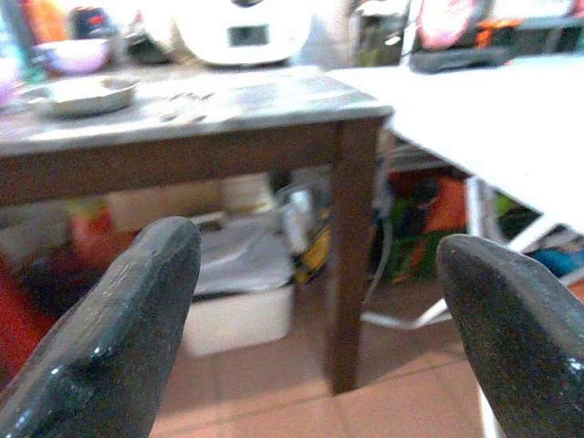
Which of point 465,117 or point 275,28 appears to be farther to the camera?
point 275,28

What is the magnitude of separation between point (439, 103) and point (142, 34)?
0.797 m

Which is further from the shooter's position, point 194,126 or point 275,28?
point 275,28

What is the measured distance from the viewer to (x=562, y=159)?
1.077ft

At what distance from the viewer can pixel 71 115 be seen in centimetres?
50.2

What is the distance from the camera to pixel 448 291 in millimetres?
98

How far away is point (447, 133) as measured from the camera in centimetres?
45.6

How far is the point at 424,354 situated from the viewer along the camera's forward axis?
3.336 ft

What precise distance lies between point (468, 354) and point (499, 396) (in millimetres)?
14

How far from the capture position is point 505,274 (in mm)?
75

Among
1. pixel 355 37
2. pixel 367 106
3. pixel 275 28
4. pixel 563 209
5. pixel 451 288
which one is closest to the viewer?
pixel 451 288

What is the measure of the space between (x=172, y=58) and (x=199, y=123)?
641 mm

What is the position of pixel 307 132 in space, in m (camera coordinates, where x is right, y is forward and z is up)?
(0.017, 0.551, 0.126)

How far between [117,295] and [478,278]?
74mm

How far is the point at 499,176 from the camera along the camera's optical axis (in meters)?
0.388

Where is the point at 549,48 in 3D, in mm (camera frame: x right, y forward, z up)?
(705, 1038, 472)

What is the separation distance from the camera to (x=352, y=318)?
31.42 inches

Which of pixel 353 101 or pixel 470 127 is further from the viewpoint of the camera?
pixel 353 101

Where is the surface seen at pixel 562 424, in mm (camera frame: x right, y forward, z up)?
(43, 61, -34)

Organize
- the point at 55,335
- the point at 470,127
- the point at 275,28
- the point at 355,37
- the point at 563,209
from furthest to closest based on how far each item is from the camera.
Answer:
1. the point at 355,37
2. the point at 275,28
3. the point at 470,127
4. the point at 563,209
5. the point at 55,335

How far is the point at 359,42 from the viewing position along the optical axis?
1.073 meters

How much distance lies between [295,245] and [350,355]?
0.362 meters

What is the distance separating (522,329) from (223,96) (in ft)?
1.944
